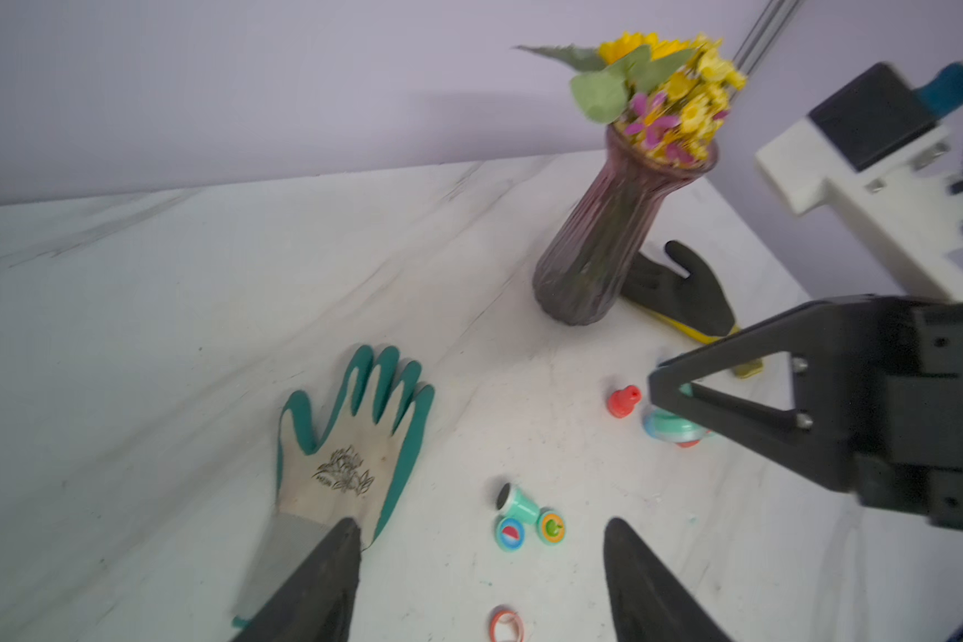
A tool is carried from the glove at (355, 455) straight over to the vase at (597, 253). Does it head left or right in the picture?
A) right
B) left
A) right
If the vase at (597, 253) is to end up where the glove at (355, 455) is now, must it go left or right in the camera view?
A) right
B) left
B) left
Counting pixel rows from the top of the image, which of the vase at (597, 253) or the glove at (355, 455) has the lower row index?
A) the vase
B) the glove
A) the vase
